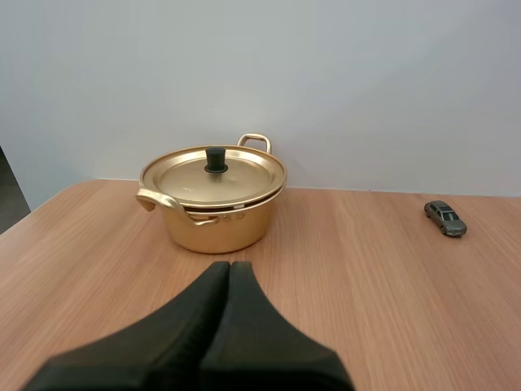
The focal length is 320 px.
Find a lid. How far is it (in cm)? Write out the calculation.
Pixel: (223, 175)
Edge pixels: (141, 179), (285, 174)
Span in the image = √((285 - 141)² + (179 - 174)²) = 144 px
Actual span ≈ 16.4 cm
Distance from the camera = focal length × actual span / span in the image = 320 × 16.4 / 144 = 36.4 cm
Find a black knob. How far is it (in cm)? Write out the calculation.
Pixel: (216, 154)
Edge pixels: (216, 147), (216, 173)
Span in the image = 173 - 147 = 26 px
Actual span ≈ 3.0 cm
Distance from the camera = focal length × actual span / span in the image = 320 × 3.0 / 26 = 36.9 cm
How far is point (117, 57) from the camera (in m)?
0.431
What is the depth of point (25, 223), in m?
0.408
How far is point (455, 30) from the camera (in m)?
0.384
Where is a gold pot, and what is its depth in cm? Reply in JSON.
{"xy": [216, 193], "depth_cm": 33.2}
